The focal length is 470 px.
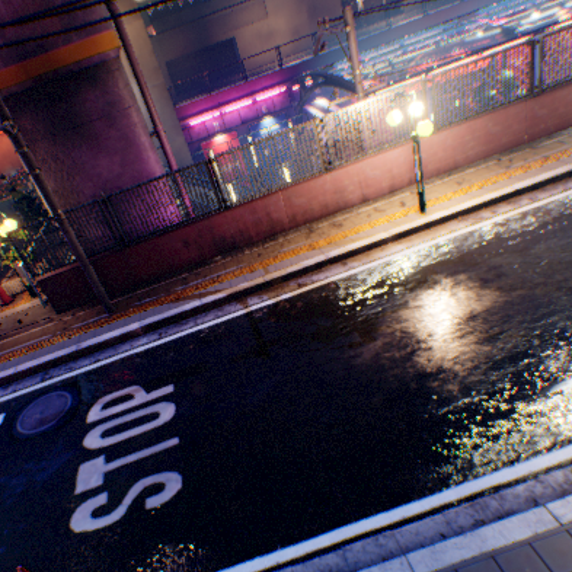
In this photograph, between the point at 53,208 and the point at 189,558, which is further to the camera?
the point at 53,208

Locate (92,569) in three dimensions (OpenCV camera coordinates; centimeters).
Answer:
(-229, 336, 502)

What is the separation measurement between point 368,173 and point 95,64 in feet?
21.8

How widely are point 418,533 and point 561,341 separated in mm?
3452

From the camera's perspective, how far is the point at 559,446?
203 inches

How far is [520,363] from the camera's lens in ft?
20.8

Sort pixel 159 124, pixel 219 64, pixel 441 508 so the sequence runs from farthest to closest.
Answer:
1. pixel 219 64
2. pixel 159 124
3. pixel 441 508

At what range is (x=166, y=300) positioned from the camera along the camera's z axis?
10.1 meters

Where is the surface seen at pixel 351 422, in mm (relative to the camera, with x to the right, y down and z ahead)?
(839, 1829, 6106)

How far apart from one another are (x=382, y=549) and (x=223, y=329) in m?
5.16

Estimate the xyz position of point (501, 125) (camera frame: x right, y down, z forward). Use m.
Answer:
(4.95, -3.66, 11.83)

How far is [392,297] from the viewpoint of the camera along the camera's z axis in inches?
331

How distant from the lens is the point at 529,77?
11479 mm

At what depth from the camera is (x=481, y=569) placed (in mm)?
4036

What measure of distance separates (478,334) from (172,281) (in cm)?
674

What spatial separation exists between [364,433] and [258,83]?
3007cm

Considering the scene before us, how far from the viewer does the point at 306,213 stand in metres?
11.4

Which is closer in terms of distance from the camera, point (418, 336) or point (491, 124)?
point (418, 336)

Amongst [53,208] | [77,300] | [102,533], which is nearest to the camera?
[102,533]

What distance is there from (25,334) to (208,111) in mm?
24617

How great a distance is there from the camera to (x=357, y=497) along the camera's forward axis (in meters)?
5.14

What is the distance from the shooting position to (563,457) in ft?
16.5

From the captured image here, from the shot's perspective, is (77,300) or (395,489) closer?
(395,489)
